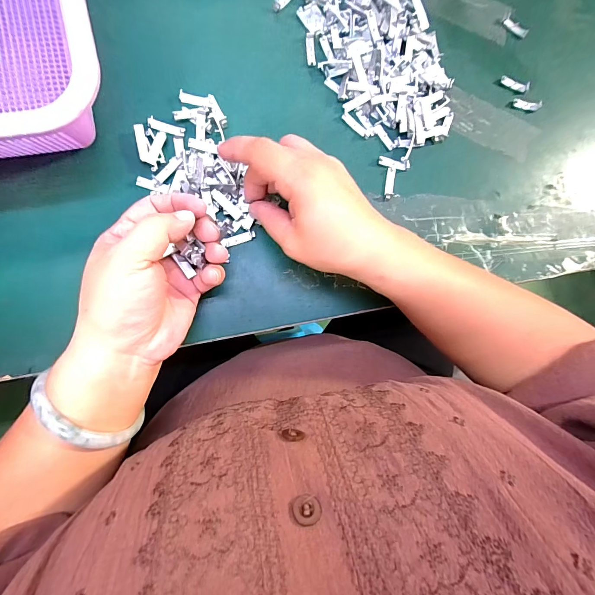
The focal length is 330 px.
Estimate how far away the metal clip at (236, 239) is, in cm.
26.7
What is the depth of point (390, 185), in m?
0.291
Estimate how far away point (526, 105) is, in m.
0.319
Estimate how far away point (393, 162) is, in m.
0.292
